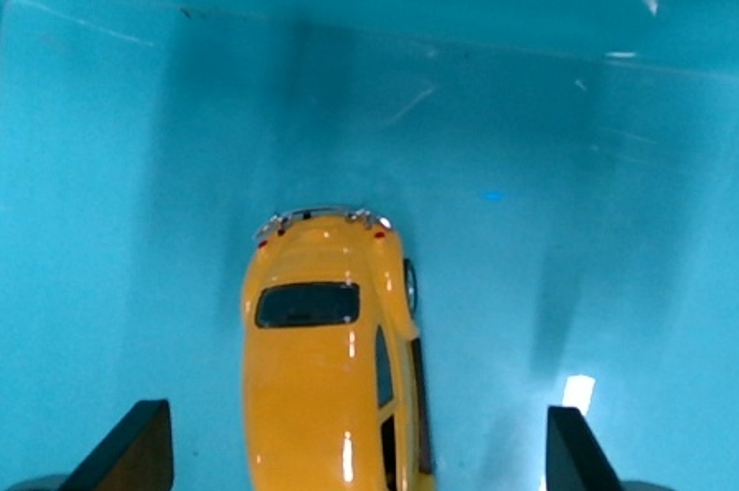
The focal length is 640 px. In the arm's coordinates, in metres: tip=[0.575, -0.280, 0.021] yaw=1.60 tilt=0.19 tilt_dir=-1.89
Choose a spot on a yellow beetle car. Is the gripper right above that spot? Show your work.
Yellow beetle car: pixel (334, 409)
Going straight down, the gripper lands at: (364, 419)
Gap right in the image ≈ -0.004 m
Gap up in the image ≈ 0.009 m
Image right, in the arm's axes = (cos(yaw), sin(yaw)) = (cos(1.60), sin(1.60)) = (-0.029, 1.000)
Image up, in the arm's axes = (-sin(yaw), cos(yaw)) = (-1.000, -0.029)
Move = gap right × image right + gap up × image up = -0.004 × (-0.029, 1.000) + 0.009 × (-1.000, -0.029) = (-0.009, -0.004) m
Goal = tip + move = (0.575, -0.280) + (-0.009, -0.004) = (0.566, -0.284) m
Distance to move = √((-0.009)² + (-0.004)²) = 0.010 m
Lined up (within 0.02 m)? 0.010 < 0.02, so yes
